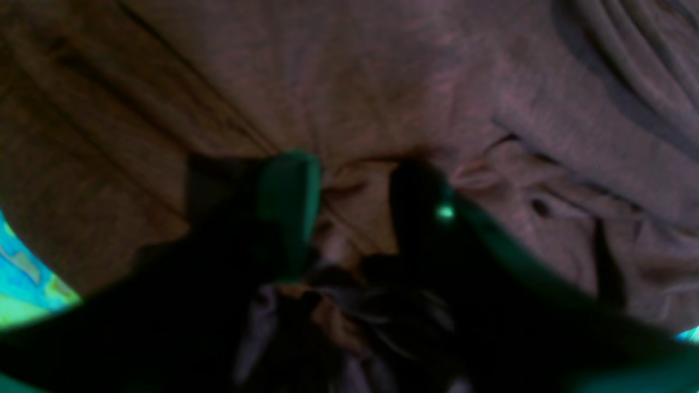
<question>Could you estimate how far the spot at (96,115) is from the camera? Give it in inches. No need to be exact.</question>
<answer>Seen from the camera, the spot at (96,115) lies at a depth of 4 in.</answer>
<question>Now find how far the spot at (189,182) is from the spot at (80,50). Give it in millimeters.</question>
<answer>The Euclidean distance from the spot at (80,50) to the spot at (189,182) measures 53 mm.</answer>
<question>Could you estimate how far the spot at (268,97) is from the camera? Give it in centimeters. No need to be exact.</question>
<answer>The spot at (268,97) lies at roughly 11 cm from the camera.</answer>
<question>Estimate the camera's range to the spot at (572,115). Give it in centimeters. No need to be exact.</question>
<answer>The spot at (572,115) sits 14 cm from the camera.</answer>
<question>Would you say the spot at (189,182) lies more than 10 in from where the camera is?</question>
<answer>No.</answer>
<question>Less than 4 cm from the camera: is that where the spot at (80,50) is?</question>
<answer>No.</answer>
